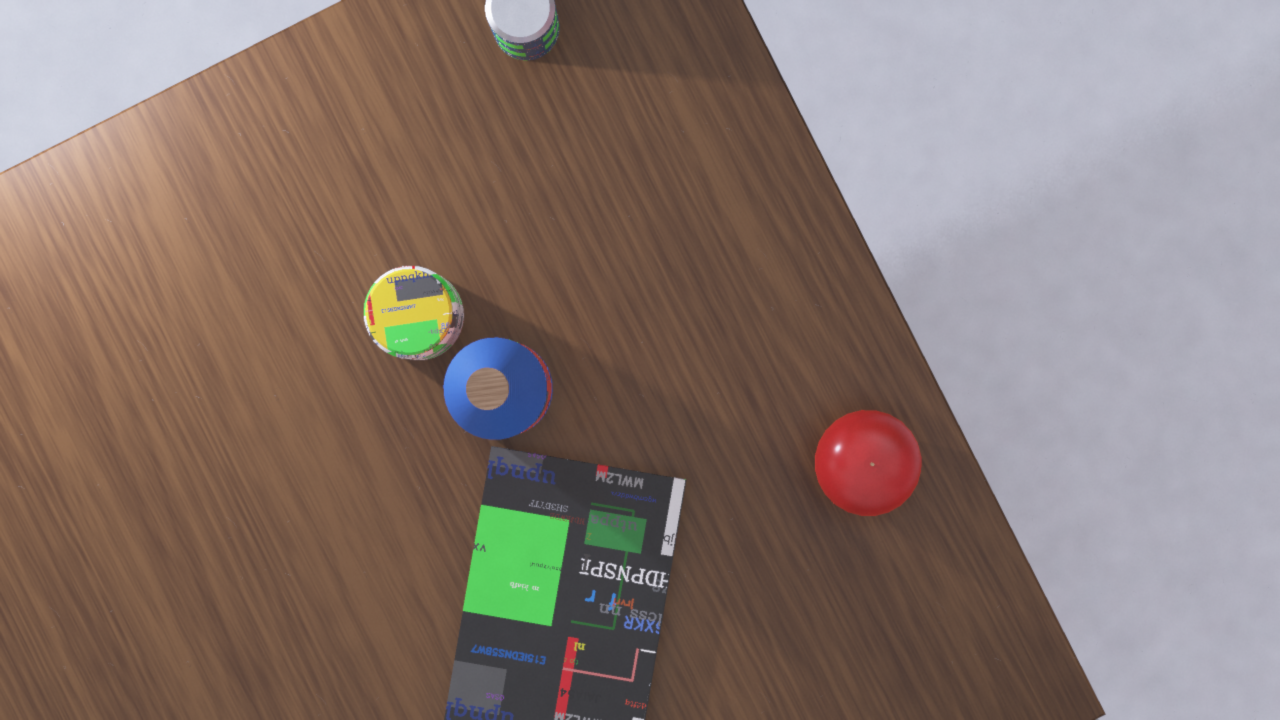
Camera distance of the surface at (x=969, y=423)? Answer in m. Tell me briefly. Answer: Roughly 3.27 meters.
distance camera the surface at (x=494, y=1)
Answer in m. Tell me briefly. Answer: It's 2.33 meters away.
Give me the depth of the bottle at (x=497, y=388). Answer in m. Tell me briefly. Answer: Depth: 2.16 meters.
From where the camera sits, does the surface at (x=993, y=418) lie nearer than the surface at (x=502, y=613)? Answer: no
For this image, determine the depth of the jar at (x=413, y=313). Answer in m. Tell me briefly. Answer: 2.35 meters from the camera.
